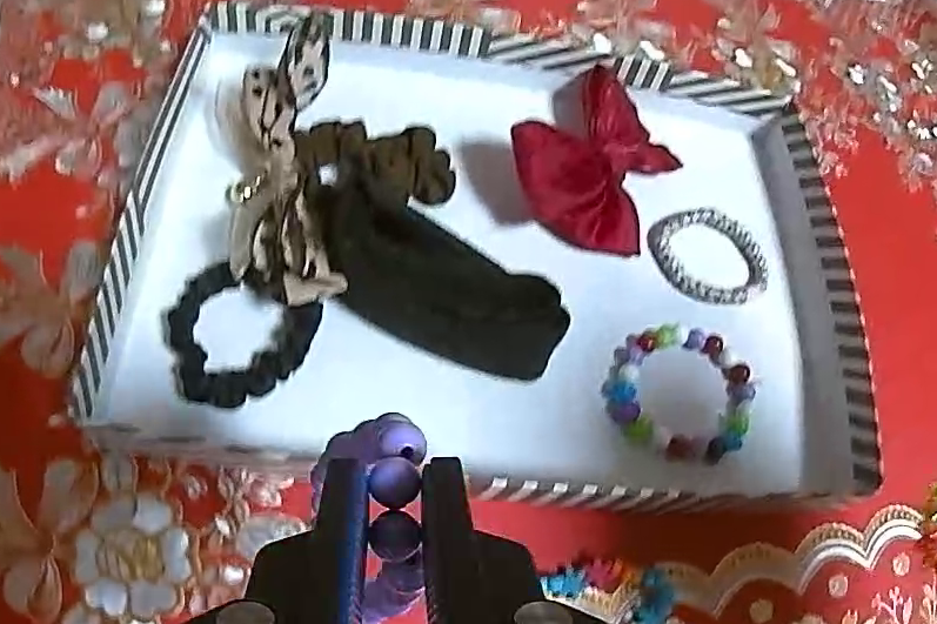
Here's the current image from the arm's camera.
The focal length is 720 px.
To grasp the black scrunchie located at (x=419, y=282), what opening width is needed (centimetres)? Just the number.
5
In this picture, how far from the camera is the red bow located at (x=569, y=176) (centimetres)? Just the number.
32
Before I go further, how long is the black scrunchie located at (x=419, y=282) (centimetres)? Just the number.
10
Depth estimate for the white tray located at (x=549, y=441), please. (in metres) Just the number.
0.29
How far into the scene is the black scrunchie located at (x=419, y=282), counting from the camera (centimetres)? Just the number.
27
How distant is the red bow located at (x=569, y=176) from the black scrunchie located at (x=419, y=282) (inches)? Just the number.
4
